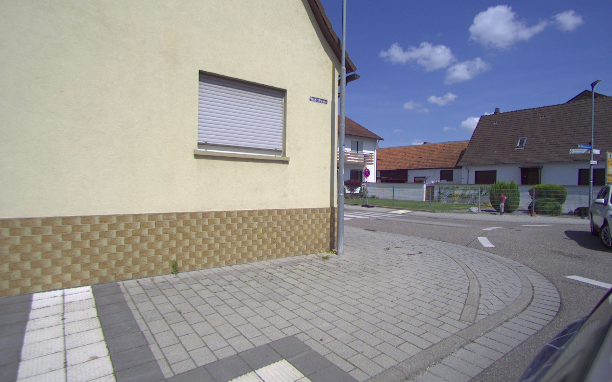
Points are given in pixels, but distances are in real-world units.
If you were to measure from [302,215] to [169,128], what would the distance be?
288cm

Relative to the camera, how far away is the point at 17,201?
3923 mm

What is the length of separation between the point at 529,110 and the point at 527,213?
1574cm

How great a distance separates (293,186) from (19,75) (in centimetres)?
429

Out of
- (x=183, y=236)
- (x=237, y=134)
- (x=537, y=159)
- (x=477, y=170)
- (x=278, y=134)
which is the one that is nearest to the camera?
(x=183, y=236)

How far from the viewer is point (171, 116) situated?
4950 mm

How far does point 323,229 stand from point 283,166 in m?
1.56

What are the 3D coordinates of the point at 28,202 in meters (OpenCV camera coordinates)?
(-3.44, 0.19, 3.98)

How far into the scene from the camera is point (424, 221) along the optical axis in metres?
12.4

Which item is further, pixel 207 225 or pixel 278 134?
pixel 278 134

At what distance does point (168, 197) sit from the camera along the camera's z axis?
4.94 meters

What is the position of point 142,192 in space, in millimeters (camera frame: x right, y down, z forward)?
(-2373, 70, 4727)

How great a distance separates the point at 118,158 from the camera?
4543 millimetres

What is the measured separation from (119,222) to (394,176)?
3675cm

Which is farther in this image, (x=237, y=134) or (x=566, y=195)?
(x=566, y=195)

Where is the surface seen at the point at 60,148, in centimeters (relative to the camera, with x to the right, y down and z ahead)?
(-317, -50, 415)

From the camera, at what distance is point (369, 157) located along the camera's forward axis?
31301 millimetres

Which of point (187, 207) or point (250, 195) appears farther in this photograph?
point (250, 195)

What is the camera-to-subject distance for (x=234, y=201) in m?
5.57

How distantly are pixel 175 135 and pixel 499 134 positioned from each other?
99.7 ft

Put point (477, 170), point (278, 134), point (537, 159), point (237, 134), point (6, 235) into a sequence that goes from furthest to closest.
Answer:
1. point (477, 170)
2. point (537, 159)
3. point (278, 134)
4. point (237, 134)
5. point (6, 235)

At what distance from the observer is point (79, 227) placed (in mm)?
4235

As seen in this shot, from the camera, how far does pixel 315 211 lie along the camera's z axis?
6.49 metres
